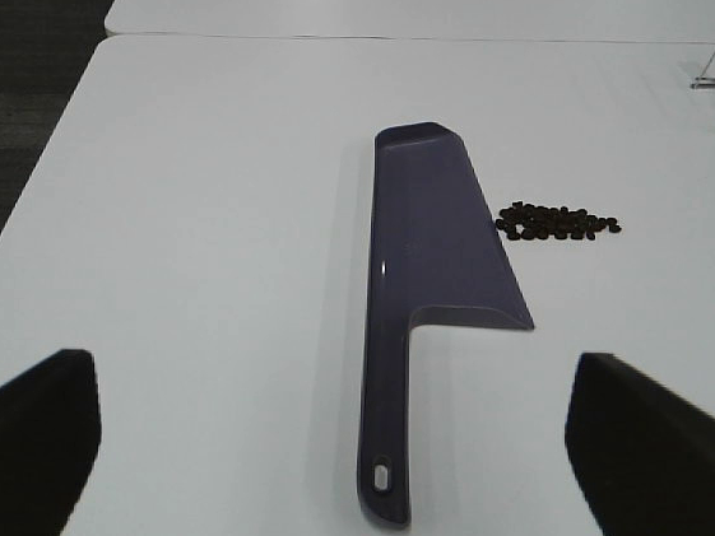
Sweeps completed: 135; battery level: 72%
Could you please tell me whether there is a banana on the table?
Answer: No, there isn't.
How far is the surface at column 18, row 74 from where the picture was taken? In centimetres, please.
Answer: Around 197.6 centimeters
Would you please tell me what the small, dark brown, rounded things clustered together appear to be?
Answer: They appear to be coffee beans.
Checking: how far is the coffee bean at pixel column 557, row 220 from my camera right now? In centimetres, please.
Answer: Around 50.8 centimeters
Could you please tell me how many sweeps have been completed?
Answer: 135 sweeps
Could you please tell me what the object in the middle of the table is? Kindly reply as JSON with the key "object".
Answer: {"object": "dustpan"}
